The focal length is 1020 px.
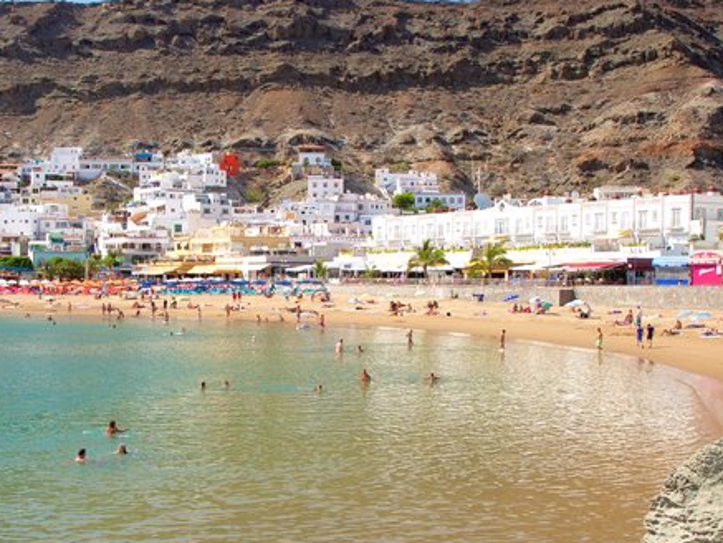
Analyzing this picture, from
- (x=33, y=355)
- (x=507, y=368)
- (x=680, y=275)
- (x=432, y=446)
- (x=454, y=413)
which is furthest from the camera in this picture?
(x=680, y=275)

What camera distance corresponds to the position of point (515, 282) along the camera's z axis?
6079 centimetres

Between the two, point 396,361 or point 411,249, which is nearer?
point 396,361

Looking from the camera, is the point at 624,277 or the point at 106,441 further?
the point at 624,277

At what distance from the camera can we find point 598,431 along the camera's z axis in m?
20.5

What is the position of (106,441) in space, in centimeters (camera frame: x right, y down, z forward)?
(-517, 344, 2030)

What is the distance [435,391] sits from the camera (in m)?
27.6

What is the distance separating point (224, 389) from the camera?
2868 cm

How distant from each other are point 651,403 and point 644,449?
6.45 meters

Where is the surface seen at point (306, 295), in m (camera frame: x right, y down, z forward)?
(-3.86, 1.70, 71.07)

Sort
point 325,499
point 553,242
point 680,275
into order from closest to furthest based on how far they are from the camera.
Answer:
1. point 325,499
2. point 680,275
3. point 553,242

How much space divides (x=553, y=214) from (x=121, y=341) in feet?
115

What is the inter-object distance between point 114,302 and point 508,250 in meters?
28.4

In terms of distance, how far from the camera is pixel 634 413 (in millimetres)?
22950

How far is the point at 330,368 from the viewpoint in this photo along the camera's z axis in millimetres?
34098

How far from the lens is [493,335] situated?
1786 inches

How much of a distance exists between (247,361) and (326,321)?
802 inches

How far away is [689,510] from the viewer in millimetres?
5332

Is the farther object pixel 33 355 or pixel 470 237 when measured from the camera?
pixel 470 237

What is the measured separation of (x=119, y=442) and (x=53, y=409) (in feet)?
18.8

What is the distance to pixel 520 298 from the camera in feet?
186

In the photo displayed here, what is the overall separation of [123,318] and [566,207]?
30.6 metres

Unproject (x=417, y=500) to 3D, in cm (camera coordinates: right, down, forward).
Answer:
(79, 328, 1457)
